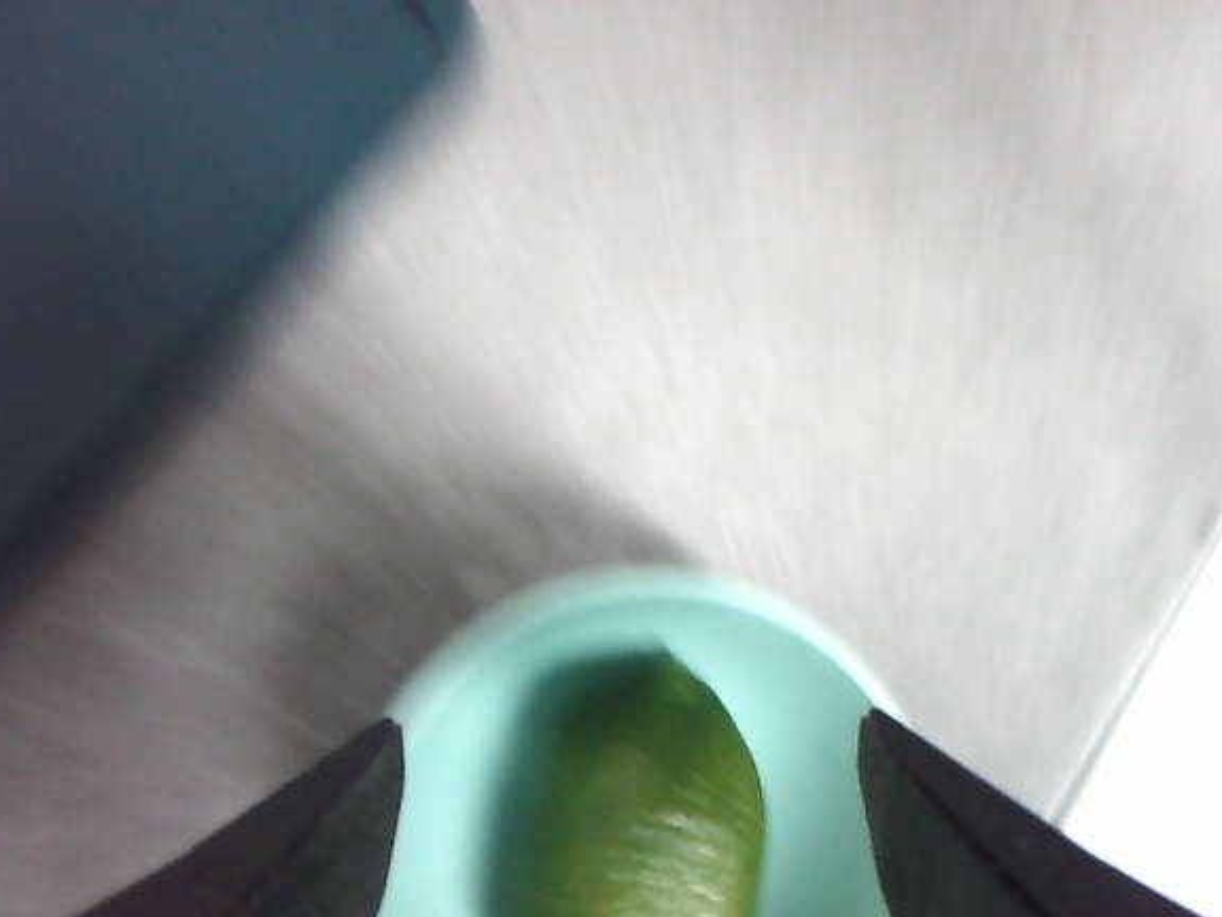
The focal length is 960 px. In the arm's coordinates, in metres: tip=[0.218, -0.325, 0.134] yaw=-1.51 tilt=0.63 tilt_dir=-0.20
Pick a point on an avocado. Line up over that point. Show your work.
Avocado: pixel (641, 869)
Going straight down, the gripper lands at: (570, 746)
Offset right in the image ≈ 0.013 m
Offset up in the image ≈ -0.023 m
Image right, in the arm's axes = (cos(yaw), sin(yaw)) = (cos(-1.51), sin(-1.51)) = (0.061, -0.998)
Image up, in the arm's axes = (-sin(yaw), cos(yaw)) = (0.998, 0.061)
Move = offset right × image right + offset up × image up = 0.013 × (0.061, -0.998) + (-0.023) × (0.998, 0.061) = (-0.022, -0.014) m
Goal = tip + move = (0.218, -0.325) + (-0.022, -0.014) = (0.196, -0.339) m
Length of the move = √((-0.022)² + (-0.014)²) = 0.026 m
Already lined up (within 0.02 m)? 0.026 ≥ 0.02, so no
